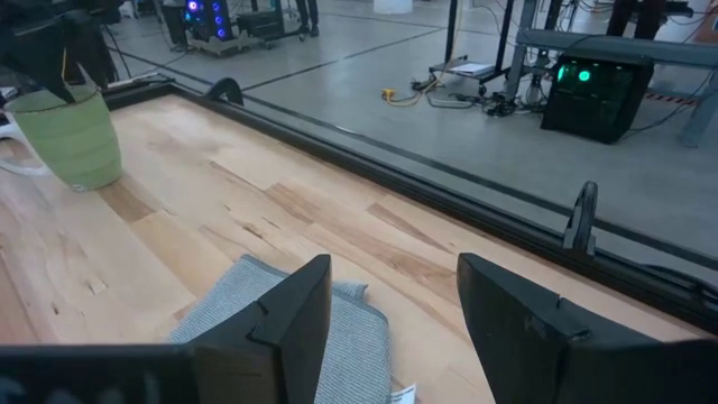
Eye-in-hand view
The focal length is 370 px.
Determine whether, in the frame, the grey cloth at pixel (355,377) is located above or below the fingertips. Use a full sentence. In the frame, the grey cloth at pixel (355,377) is below the fingertips.
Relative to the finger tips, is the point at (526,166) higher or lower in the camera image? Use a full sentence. In the camera image, the point at (526,166) appears higher than the finger tips.
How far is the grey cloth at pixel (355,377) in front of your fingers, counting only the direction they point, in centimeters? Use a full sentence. Ignoring sideways offset, the grey cloth at pixel (355,377) is ahead of the fingertips along the tool axis by 7.8 cm.
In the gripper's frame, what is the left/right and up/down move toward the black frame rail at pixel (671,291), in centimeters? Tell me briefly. Go 22.2 cm right and 10.1 cm down.
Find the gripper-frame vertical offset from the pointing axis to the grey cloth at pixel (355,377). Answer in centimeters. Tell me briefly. Move the gripper 12.5 cm down.
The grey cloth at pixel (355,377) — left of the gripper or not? yes
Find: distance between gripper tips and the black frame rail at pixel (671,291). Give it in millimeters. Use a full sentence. The gap from the gripper tips to the black frame rail at pixel (671,291) is around 279 mm.
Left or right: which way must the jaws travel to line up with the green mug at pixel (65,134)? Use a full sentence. The lateral correction needed for the green mug at pixel (65,134) is to the left.
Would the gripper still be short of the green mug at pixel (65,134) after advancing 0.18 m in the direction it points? yes
